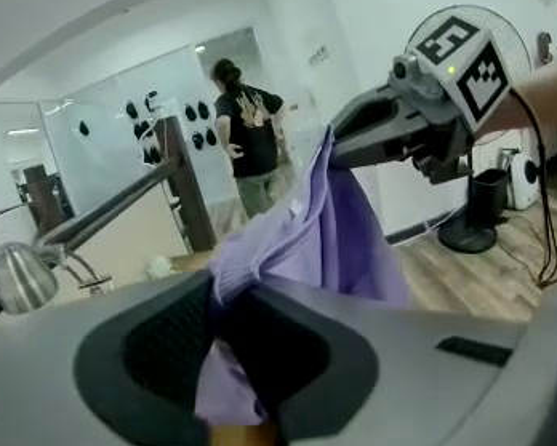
Is it more than 0.8 meters from the camera to the surface at <13, 221>? Write 1 for yes and 0 for no.
1
depth of the surface at <146, 87>
Roughly is fine.
The surface at <146, 87> sits about 2.7 meters away.
Is the surface at <364, 27> or the surface at <84, 77> the nearer one?
The nearer one is the surface at <364, 27>.
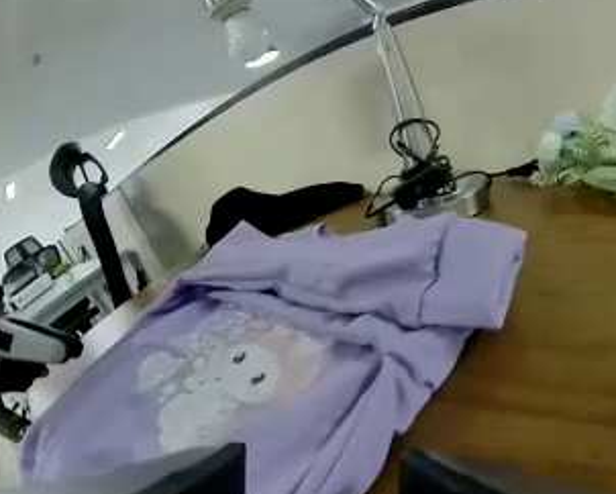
Is it more than 0.25 meters from the camera to the surface at <572, 370>? Write 1 for yes and 0 for no.
0
Is the surface at <551, 476> or the surface at <504, 343> the nearer one?
The nearer one is the surface at <551, 476>.
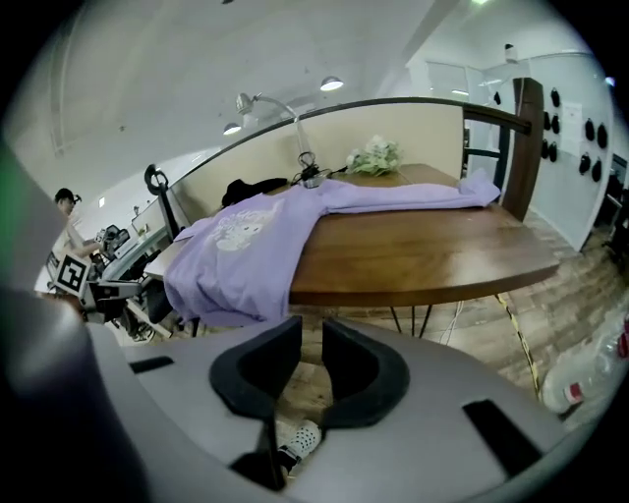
Is it more than 0.23 meters from the camera to the surface at <363, 172>? Write 1 for yes and 0 for no.
1
Is the surface at <243, 147> or the surface at <416, 273> the nearer one?
The nearer one is the surface at <416, 273>.
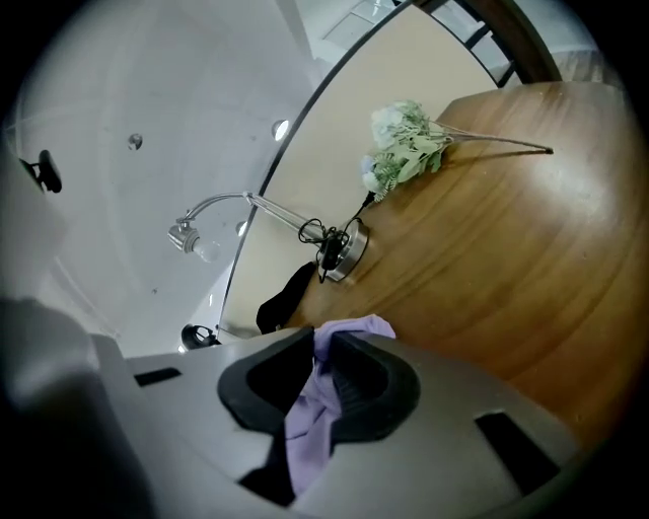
Is it more than 0.3 meters from the camera to the surface at <435, 251>? Write 1 for yes and 0 for no.
0
Is the surface at <318, 244> or the surface at <461, 284> the nearer one?
The nearer one is the surface at <461, 284>.
